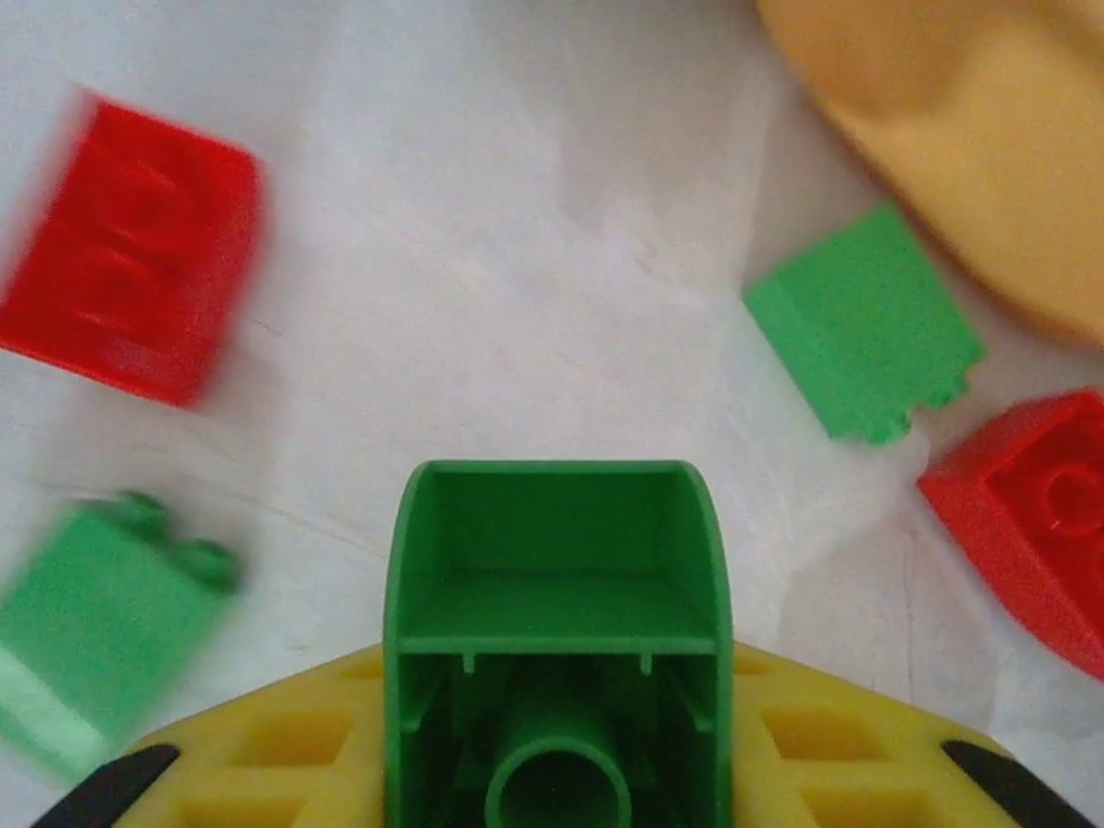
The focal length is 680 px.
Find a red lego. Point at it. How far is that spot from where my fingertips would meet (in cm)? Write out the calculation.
Where the fingertips would meet: pixel (554, 671), depth ≈ 9.3 cm
Red lego: pixel (128, 280), depth ≈ 11.8 cm
Forward = object depth - fingertip depth = 11.8 - 9.3 = 2.5 cm
Right of the fingertips ≈ -7.4 cm
Down from the fingertips ≈ -5.9 cm
Distance = sqrt(forward^2 + right^2 + down^2) = sqrt(2.5^2 + (-7.4)^2 + (-5.9)^2) = 9.8 cm
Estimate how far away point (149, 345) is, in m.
0.115
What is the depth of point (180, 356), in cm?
11.9
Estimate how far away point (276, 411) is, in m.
0.138
